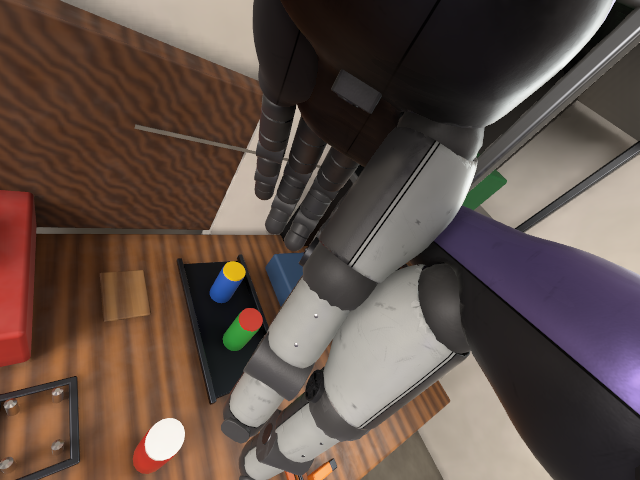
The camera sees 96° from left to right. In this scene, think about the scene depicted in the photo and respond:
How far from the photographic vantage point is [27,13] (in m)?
0.444

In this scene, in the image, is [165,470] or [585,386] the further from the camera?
[165,470]

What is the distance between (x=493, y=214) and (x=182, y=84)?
161.3 cm

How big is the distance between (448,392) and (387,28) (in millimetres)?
2146

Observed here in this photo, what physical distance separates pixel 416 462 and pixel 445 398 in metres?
1.034

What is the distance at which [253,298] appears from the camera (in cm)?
91.6

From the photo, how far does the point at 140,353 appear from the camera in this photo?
2.252 feet

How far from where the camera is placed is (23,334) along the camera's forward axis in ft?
1.658

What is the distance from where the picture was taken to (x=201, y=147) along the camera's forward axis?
0.754 meters

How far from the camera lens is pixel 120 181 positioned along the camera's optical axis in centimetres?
73.3

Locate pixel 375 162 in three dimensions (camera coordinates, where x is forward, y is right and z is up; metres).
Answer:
(0.132, 0.025, 0.036)

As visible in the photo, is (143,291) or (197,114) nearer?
(197,114)

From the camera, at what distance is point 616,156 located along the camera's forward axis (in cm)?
115.6

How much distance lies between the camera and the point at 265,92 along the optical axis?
0.196m

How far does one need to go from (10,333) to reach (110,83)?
485mm

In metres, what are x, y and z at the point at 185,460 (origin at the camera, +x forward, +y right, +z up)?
(0.607, -0.283, -0.465)

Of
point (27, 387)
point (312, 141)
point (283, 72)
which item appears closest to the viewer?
point (283, 72)

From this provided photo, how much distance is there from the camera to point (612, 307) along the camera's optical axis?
0.073 m

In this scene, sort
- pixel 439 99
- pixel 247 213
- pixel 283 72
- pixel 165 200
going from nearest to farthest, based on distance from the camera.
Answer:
pixel 439 99
pixel 283 72
pixel 165 200
pixel 247 213

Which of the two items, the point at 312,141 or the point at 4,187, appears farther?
the point at 4,187

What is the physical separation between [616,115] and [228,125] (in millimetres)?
1346

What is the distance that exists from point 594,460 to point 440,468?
7.785ft

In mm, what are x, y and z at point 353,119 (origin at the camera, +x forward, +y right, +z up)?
(169, 20, 71)
